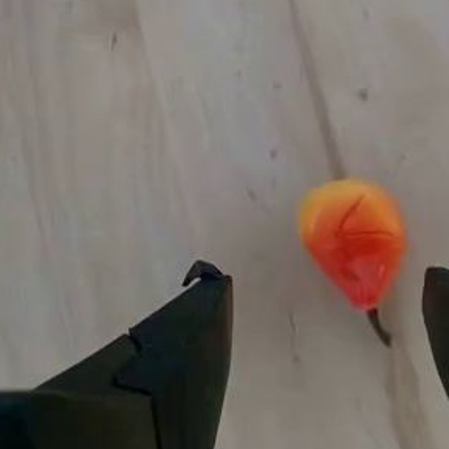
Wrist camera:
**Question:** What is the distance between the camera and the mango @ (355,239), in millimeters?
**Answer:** 125 mm, roughly.

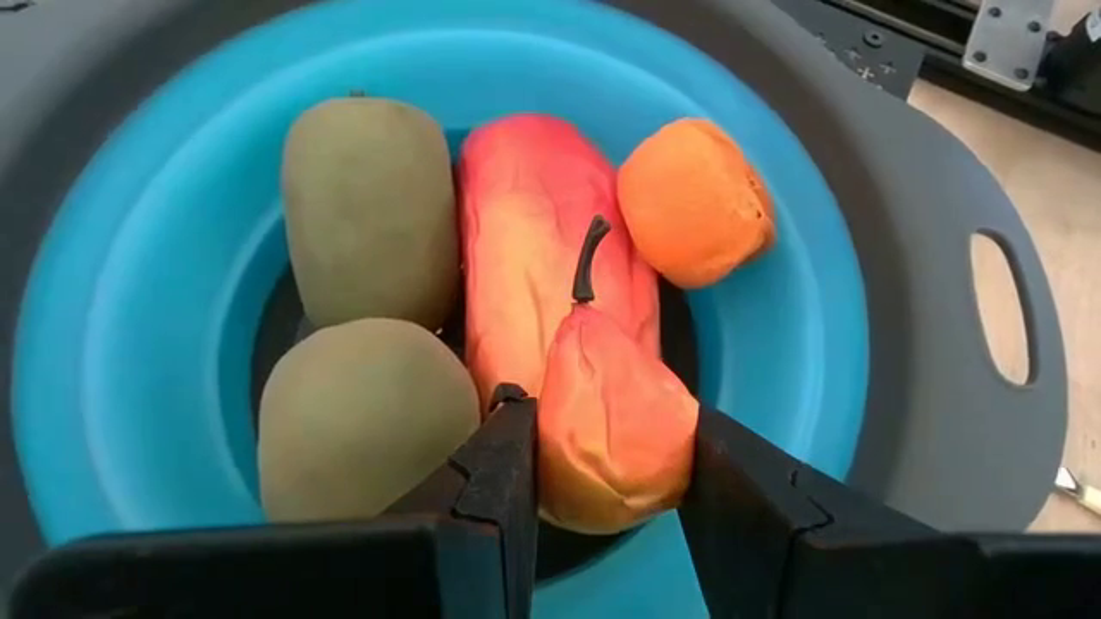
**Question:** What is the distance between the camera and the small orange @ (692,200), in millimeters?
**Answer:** 131 mm, roughly.

